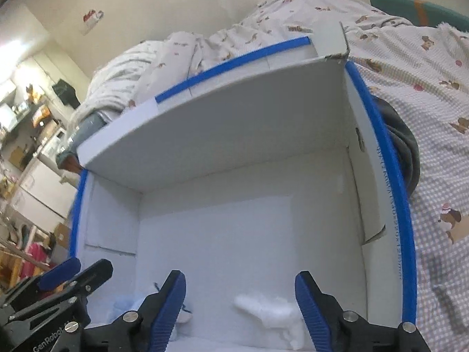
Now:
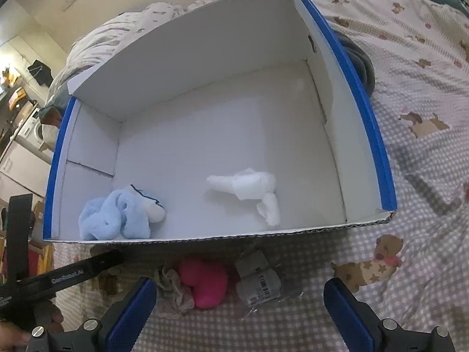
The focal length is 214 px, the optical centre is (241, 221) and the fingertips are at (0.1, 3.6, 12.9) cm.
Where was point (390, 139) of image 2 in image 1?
[426, 247]
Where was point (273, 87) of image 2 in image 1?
[309, 183]
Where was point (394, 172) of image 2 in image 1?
[422, 286]
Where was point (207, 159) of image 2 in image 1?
[234, 268]
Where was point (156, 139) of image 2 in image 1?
[180, 227]
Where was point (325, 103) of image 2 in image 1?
[366, 214]
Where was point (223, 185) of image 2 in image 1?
[250, 310]
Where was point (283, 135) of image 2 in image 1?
[317, 252]
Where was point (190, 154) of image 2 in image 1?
[216, 256]
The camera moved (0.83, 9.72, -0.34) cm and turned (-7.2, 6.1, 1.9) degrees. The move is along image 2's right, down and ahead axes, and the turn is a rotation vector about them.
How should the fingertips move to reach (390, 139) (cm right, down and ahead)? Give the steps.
In image 1: (426, 247)
Lens distortion: too large to triangulate
Depth by eye ≈ 19.5 cm
Right of the camera ≈ 17.7 cm
Down from the camera ≈ -9.8 cm
From the fingertips = (right, down, depth) - fingertips = (17.7, -9.8, 19.5) - (0.1, 3.6, 12.9) = (17.6, -13.4, 6.6) cm
Would the fingertips close on that exact spot? no
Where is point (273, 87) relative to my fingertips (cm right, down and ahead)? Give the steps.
In image 1: (309, 183)
Lens distortion: too large to triangulate
Depth by eye ≈ 22.8 cm
Right of the camera ≈ 4.0 cm
Down from the camera ≈ -16.9 cm
From the fingertips = (right, down, depth) - fingertips = (4.0, -16.9, 22.8) - (0.1, 3.6, 12.9) = (3.9, -20.5, 9.9) cm
Would the fingertips close on that exact spot? no
